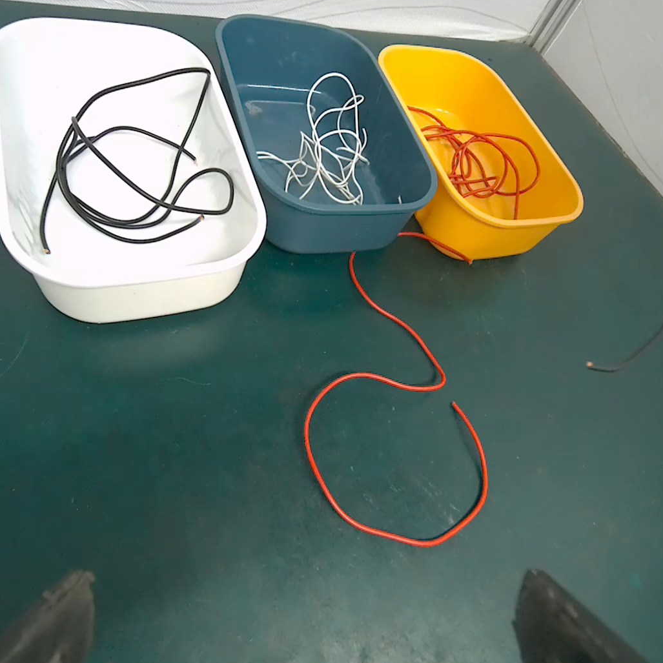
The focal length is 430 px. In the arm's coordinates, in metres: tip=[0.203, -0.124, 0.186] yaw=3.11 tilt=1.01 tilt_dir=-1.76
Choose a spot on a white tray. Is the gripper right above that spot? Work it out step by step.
White tray: pixel (53, 59)
Spot straight below the gripper: (216, 615)
Gap right in the picture: about -0.171 m
Gap up in the picture: about 0.371 m
Picture right, in the arm's axes = (cos(yaw), sin(yaw)) = (cos(3.11), sin(3.11)) = (-1.000, 0.032)
Picture up, in the arm's axes = (-sin(yaw), cos(yaw)) = (-0.032, -1.000)
Move = gap right * picture right + gap up * picture up = -0.171 * (-1.000, 0.032) + 0.371 * (-0.032, -1.000) = (0.159, -0.376) m
Goal = tip + move = (0.203, -0.124) + (0.159, -0.376) = (0.362, -0.500) m
Distance to move = sqrt(0.159^2 + (-0.376)^2) = 0.408 m
Lined up (within 0.02 m)? 0.408 >= 0.02, so no
